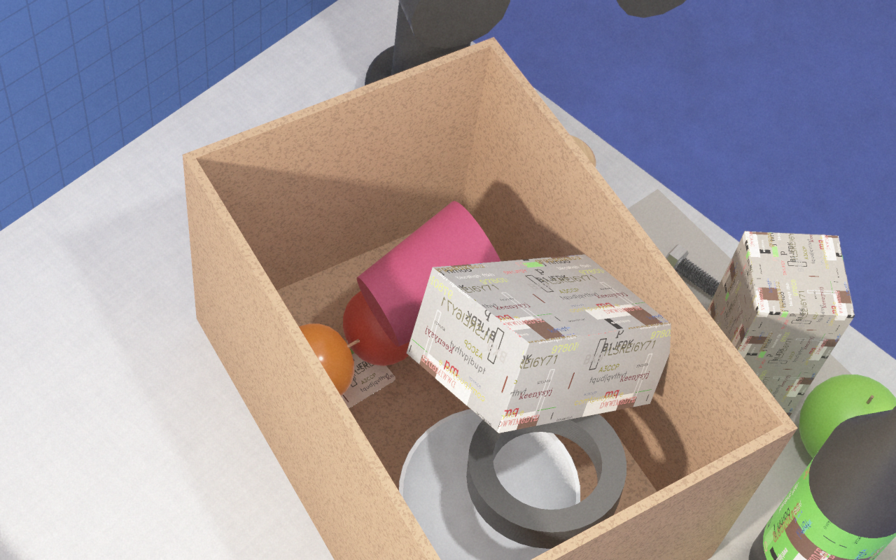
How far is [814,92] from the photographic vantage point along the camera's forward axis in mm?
2338

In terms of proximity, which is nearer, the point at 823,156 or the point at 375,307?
the point at 375,307

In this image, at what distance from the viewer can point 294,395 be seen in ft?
3.23

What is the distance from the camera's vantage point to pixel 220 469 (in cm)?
110.9

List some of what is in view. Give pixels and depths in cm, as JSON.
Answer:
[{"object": "box", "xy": [539, 340], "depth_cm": 92.0}]

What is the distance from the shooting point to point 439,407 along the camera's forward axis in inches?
45.45

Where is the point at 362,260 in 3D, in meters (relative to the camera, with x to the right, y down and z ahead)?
(-0.074, -0.017, 1.226)

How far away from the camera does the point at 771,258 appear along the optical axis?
1036 millimetres

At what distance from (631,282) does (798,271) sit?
0.12 meters

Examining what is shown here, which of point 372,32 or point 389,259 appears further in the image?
point 372,32

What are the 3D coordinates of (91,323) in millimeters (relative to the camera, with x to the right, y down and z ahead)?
(-294, 35, 1168)

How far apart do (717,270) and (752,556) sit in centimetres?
27.4

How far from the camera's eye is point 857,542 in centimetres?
97.3

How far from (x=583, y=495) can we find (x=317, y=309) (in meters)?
0.27

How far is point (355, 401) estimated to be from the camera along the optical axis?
1.15 m

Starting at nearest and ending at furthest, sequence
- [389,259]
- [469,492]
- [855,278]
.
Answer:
[469,492] → [389,259] → [855,278]

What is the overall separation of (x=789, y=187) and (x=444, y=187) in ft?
3.74

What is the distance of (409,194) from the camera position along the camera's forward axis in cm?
119.4
